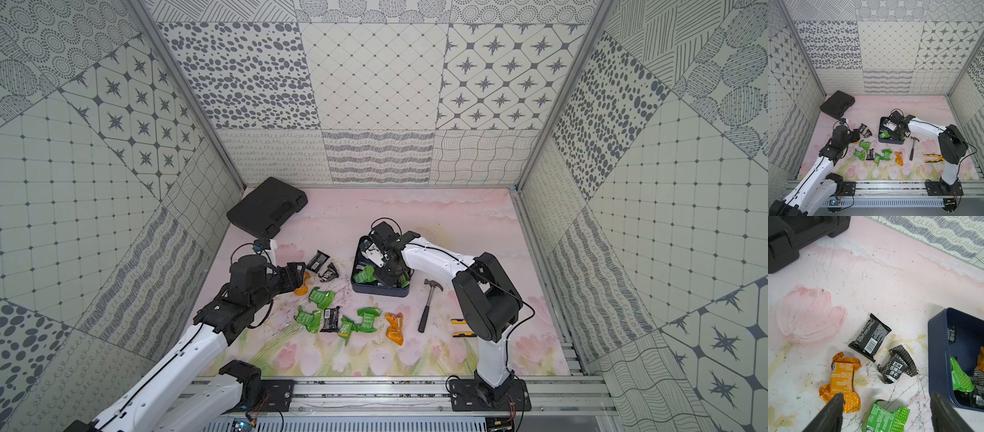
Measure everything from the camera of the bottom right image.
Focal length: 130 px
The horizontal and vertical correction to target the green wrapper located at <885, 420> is 0.003 m to the left and 0.125 m down.
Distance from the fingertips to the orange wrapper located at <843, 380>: 0.131 m.
